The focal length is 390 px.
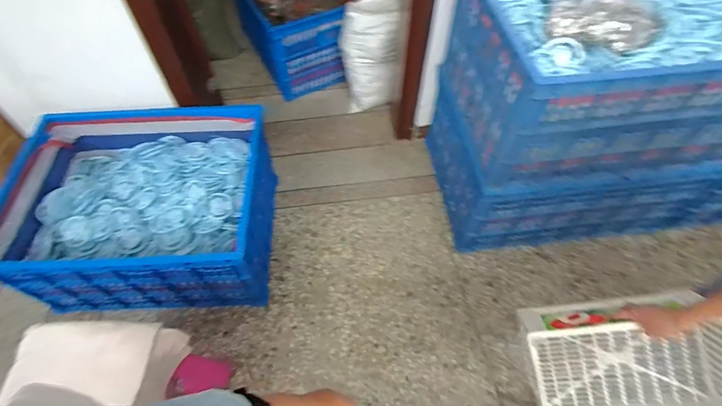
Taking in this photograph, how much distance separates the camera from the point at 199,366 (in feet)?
4.122

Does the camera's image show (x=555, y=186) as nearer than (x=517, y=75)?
No

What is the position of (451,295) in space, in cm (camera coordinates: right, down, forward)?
(31.7, 32.6, 141.4)

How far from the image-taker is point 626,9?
3.422 feet

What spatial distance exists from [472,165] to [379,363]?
717 mm

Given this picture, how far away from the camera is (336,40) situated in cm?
182.7

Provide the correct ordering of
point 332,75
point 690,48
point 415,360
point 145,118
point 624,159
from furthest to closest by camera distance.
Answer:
point 332,75
point 145,118
point 415,360
point 624,159
point 690,48

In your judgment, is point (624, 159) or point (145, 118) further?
point (145, 118)

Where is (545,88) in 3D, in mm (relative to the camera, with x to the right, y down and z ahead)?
(393, -247, 854)

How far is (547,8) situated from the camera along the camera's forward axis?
1.099m

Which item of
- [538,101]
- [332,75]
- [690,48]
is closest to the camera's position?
[538,101]

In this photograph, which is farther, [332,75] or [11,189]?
[332,75]

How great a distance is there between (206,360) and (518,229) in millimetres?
1147

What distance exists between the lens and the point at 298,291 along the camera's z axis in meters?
1.404

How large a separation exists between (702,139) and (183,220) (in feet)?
5.135

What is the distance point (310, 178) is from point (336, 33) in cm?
71.7

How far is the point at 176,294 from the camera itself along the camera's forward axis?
1.278 metres

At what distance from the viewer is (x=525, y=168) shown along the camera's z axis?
3.555 feet

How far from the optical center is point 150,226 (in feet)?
4.274

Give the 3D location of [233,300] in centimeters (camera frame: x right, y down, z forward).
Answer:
(-45.6, 34.5, 136.8)

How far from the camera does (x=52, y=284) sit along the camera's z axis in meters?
1.171

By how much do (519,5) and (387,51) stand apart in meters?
0.692

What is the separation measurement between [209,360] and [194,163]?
0.700 meters
